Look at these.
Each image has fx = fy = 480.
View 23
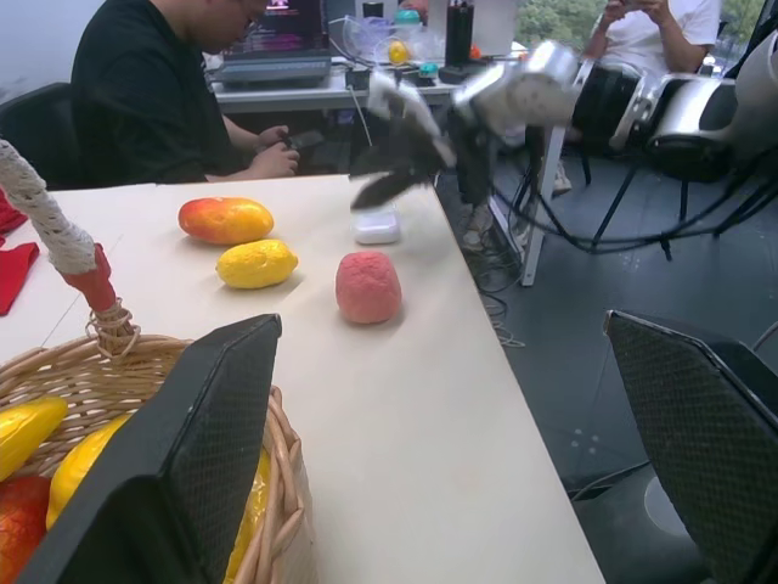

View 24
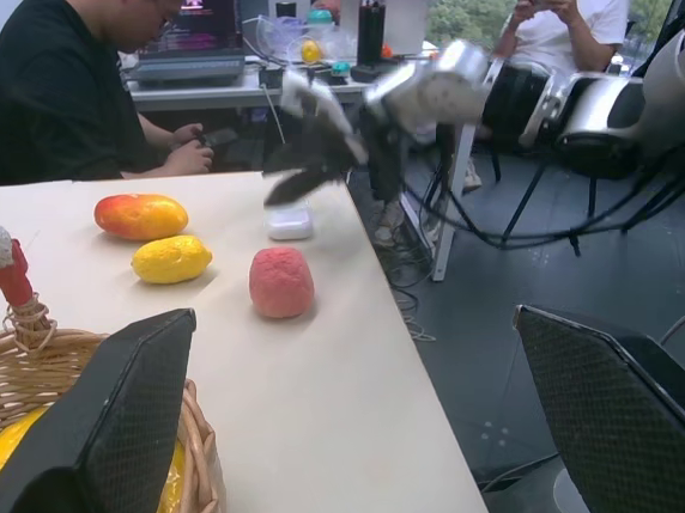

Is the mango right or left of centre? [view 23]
Left.
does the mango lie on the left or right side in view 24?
Left.
